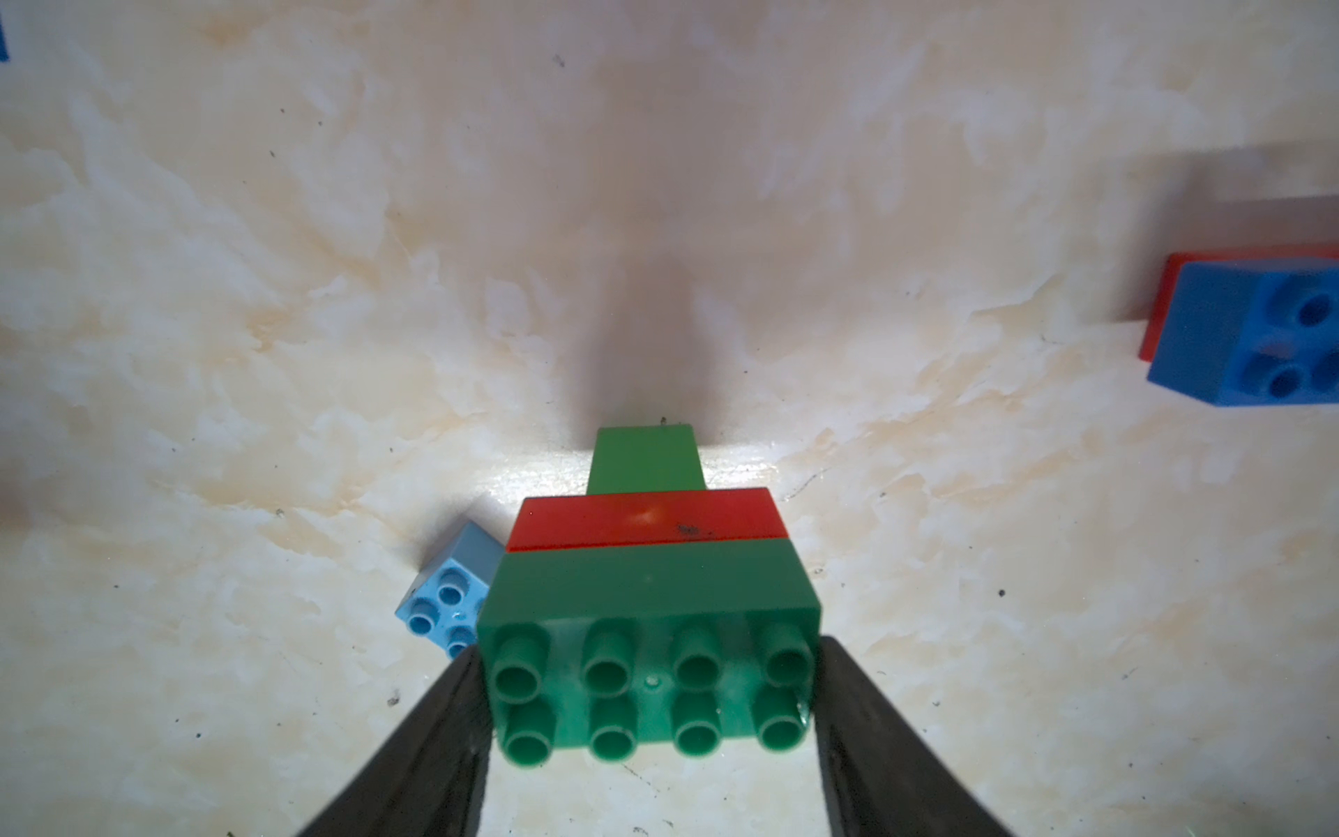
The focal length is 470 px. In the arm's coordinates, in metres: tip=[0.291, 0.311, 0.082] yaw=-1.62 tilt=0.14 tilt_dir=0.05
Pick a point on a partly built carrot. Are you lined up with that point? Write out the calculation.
Partly built carrot: at (646, 517)
Spot straight below the gripper: (657, 673)
Error right in the image ≈ -0.003 m
Error up in the image ≈ 0.023 m
Image right, in the arm's axes = (cos(yaw), sin(yaw)) = (cos(-1.62), sin(-1.62)) = (-0.049, -0.999)
Image up, in the arm's axes = (-sin(yaw), cos(yaw)) = (0.999, -0.049)
Move = error right * image right + error up * image up = -0.003 * (-0.049, -0.999) + 0.023 * (0.999, -0.049) = (0.023, 0.002) m
Target = tip + move = (0.291, 0.311) + (0.023, 0.002) = (0.314, 0.313) m
Distance to move = sqrt(0.023^2 + 0.002^2) = 0.023 m
Lined up (within 0.02 m)? 0.023 >= 0.02, so no
